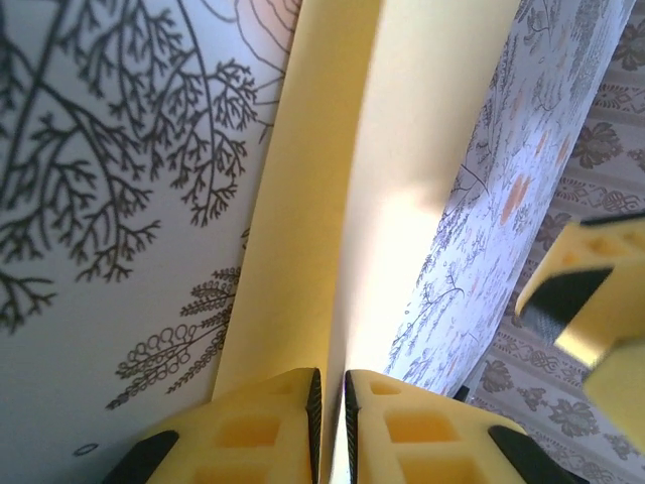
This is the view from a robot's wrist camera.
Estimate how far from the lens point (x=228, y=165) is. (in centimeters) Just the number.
5.8
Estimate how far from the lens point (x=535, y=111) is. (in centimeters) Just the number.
23.1
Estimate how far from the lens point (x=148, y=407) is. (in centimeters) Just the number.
6.3
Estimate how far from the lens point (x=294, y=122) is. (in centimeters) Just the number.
6.4
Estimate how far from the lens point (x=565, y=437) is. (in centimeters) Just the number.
64.8
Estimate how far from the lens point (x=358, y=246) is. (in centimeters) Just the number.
9.8
